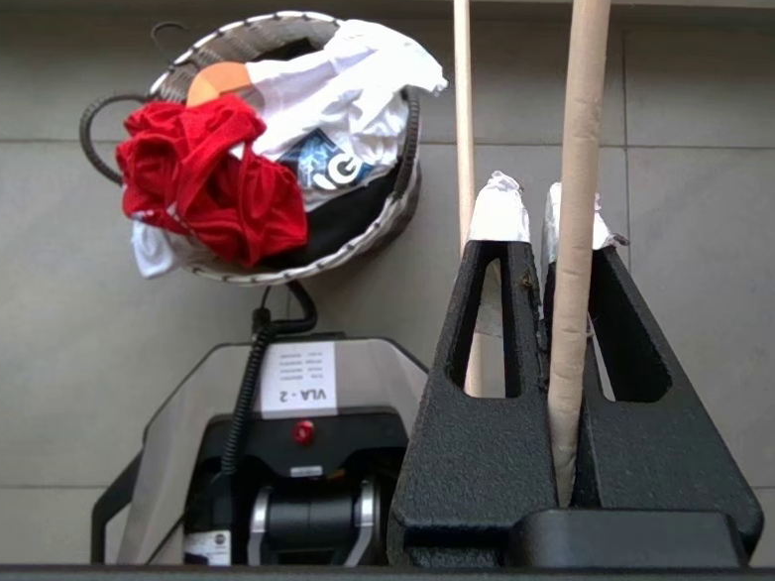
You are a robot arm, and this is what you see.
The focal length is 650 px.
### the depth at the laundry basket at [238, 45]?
85.6 cm

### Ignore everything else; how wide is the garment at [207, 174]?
18.7 cm

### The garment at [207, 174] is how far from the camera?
71.0 cm

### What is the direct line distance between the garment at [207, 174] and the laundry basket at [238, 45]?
23.6 cm

